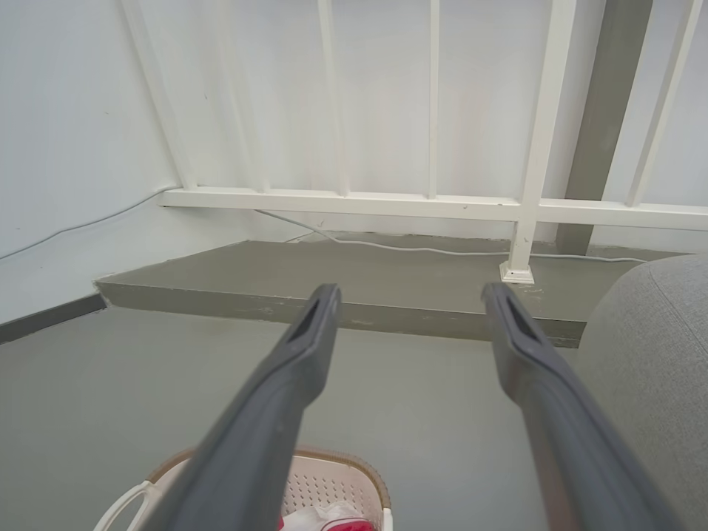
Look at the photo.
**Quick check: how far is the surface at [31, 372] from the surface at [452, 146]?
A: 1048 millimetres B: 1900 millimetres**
A

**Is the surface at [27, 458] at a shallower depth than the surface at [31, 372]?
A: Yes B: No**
A

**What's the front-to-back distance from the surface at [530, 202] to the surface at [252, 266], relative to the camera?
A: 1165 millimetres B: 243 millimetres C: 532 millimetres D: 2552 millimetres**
B

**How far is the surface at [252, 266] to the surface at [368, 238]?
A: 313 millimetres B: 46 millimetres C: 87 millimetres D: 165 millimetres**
A

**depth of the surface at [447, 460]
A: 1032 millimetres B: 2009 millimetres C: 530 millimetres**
C

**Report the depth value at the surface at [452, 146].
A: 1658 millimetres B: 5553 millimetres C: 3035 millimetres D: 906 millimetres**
D

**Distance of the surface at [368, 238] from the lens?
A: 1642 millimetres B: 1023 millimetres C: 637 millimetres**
B

